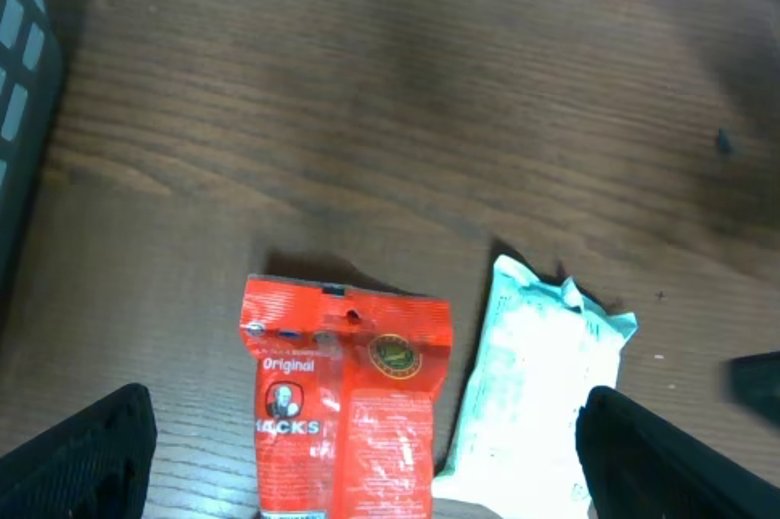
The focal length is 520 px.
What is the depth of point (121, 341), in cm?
27.9
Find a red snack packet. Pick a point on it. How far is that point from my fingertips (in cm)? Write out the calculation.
Where the fingertips would meet: pixel (357, 415), depth ≈ 9.5 cm
Red snack packet: pixel (349, 344), depth ≈ 26.2 cm
Ahead = object depth - fingertip depth = 26.2 - 9.5 = 16.7 cm
Right of the fingertips ≈ -0.5 cm
Down from the fingertips ≈ 2.3 cm
Total distance = √(ahead² + right² + down²) = √(16.7² + (-0.5)² + 2.3²) = 16.9 cm
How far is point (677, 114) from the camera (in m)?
0.326
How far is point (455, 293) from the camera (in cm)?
29.8
